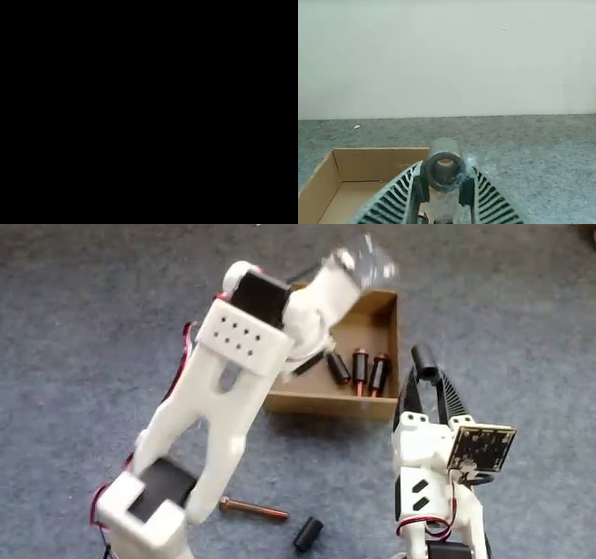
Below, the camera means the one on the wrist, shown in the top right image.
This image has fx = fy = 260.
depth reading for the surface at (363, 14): 403 mm
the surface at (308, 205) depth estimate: 261 mm
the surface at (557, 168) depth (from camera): 332 mm
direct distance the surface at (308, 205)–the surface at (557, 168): 293 mm
